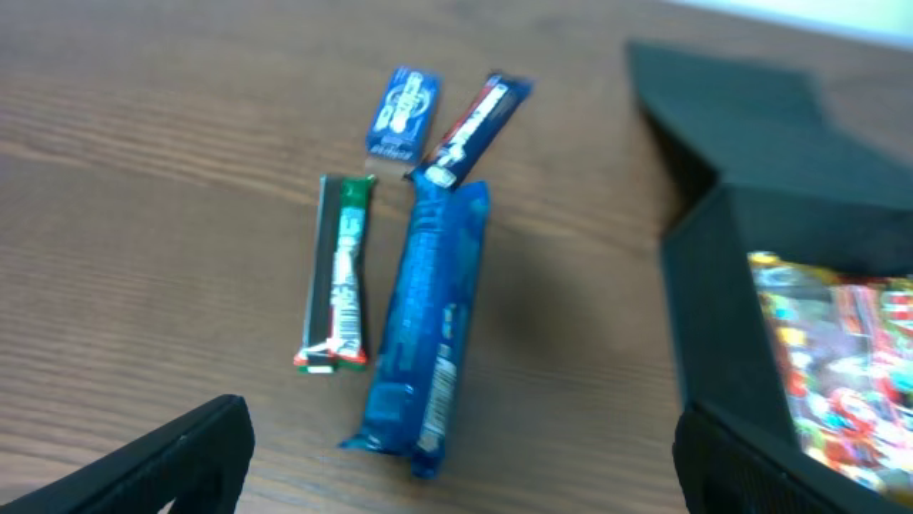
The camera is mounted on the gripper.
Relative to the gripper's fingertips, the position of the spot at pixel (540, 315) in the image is higher.
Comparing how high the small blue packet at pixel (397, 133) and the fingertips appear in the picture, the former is higher.
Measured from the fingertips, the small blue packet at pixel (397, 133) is 270 millimeters away.
